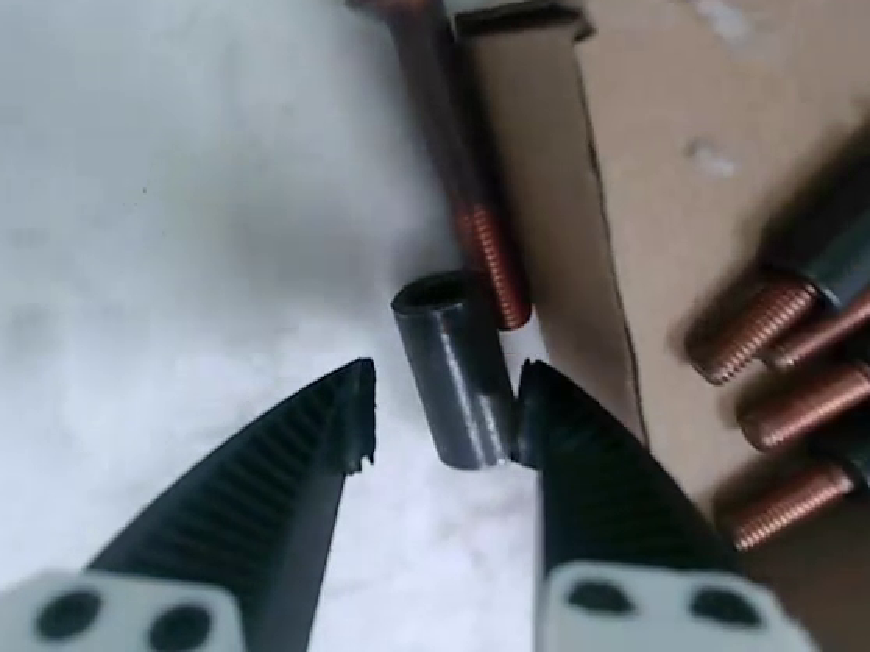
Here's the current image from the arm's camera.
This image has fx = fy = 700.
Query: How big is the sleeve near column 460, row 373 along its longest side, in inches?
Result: 1.5 in
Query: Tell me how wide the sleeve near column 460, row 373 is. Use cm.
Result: 1.7 cm
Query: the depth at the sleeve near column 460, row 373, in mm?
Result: 127 mm
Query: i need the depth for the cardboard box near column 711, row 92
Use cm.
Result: 14.1 cm
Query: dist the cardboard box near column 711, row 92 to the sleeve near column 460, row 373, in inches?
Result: 3.0 in
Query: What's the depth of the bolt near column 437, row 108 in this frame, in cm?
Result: 12.1 cm
